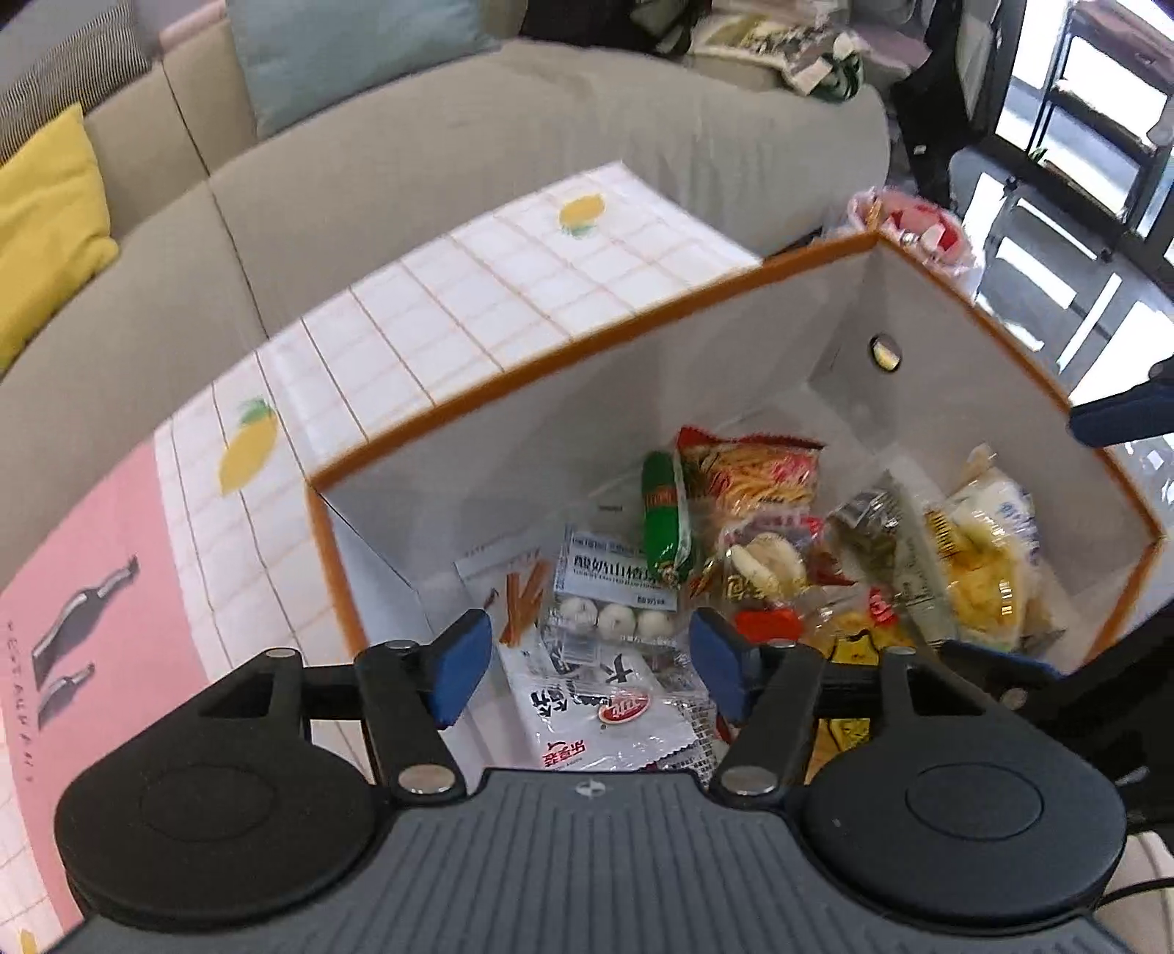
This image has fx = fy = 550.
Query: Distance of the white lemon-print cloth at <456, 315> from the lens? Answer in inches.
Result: 14.9 inches
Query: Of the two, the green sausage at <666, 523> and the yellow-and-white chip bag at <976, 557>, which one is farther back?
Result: the green sausage
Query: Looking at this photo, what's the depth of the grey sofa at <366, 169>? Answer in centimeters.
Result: 51.3 centimeters
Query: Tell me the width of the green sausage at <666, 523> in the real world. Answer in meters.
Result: 0.021 meters
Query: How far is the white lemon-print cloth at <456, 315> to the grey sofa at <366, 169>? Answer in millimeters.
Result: 319 millimeters
